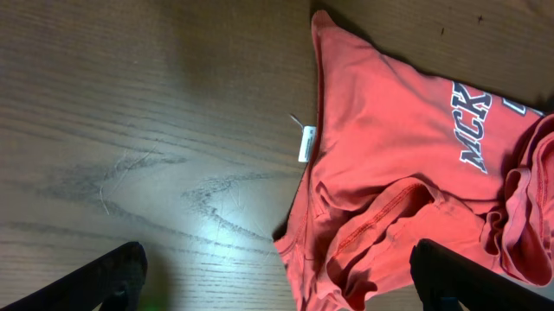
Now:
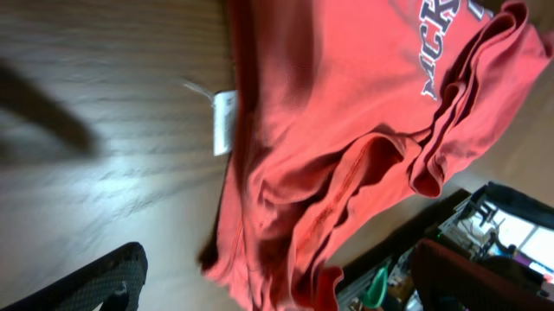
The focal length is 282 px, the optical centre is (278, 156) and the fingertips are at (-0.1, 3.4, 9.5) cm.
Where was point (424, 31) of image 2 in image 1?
[458, 115]
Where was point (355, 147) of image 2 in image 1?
[396, 185]
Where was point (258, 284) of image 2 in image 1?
[309, 276]
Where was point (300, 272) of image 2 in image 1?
[340, 267]
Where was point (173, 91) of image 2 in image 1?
[284, 119]
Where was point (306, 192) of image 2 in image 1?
[353, 205]
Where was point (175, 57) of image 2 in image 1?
[288, 103]
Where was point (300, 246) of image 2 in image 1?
[343, 244]
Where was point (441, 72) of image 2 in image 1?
[494, 152]
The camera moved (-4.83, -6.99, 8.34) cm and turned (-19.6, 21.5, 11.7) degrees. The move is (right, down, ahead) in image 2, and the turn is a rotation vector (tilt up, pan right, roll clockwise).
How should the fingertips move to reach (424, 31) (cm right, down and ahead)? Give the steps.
In image 1: (458, 115)
Lens distortion: small
Corrected for the turn = (458, 115) rotated by (19.6, -21.5, -11.7) degrees = (325, -5)
Disparity in x = 325 - 424 = -99 px
Pixels from centre = 325 - 278 = 47 px
Depth = (focal length * move right - pixels from centre * move ahead) / disparity = (282 * (-4.83) - 47 * 8.34) / (-99) = (-1362.06 - 391.98) / (-99) = -1754.04 / (-99) = 17.7 cm
Right of the camera = (x - centre x) * depth / focal length = (424 - 278) * 17.7 / 282 = 9.2 cm
Down from the camera = (y - centre y) * depth / focal length = (31 - 156) * 17.7 / 282 = -7.8 cm
Offset = (right, down, depth) - fingertips = (9.2, -7.8, 17.7) - (-0.1, 3.4, 9.5) = (9.3, -11.2, 8.2) cm
Between the fingers? no
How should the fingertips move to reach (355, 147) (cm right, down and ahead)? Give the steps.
In image 1: (396, 185)
Lens distortion: small
Corrected for the turn = (396, 185) rotated by (19.6, -21.5, -11.7) degrees = (279, 75)
Disparity in x = 279 - 355 = -76 px
Pixels from centre = 279 - 278 = 1 px
Depth = (focal length * move right - pixels from centre * move ahead) / disparity = (282 * (-4.83) - 1 * 8.34) / (-76) = (-1362.06 - 8.34) / (-76) = -1370.4 / (-76) = 18.0 cm
Right of the camera = (x - centre x) * depth / focal length = (355 - 278) * 18.0 / 282 = 4.9 cm
Down from the camera = (y - centre y) * depth / focal length = (147 - 156) * 18.0 / 282 = -0.6 cm
Offset = (right, down, depth) - fingertips = (4.9, -0.6, 18.0) - (-0.1, 3.4, 9.5) = (5.0, -4.0, 8.5) cm
Between the fingers? no
